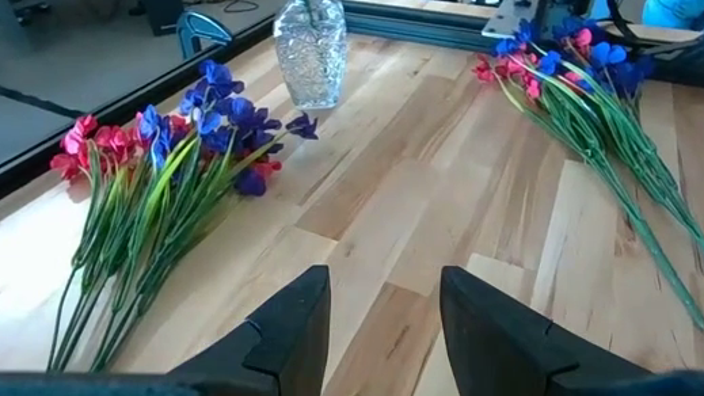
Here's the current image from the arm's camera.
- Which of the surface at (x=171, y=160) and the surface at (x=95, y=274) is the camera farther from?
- the surface at (x=171, y=160)
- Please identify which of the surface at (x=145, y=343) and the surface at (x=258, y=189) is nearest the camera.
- the surface at (x=145, y=343)
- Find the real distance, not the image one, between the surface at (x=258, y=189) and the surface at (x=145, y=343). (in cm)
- around 14 cm
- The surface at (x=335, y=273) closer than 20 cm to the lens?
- no
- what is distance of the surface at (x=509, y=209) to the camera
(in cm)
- around 33 cm
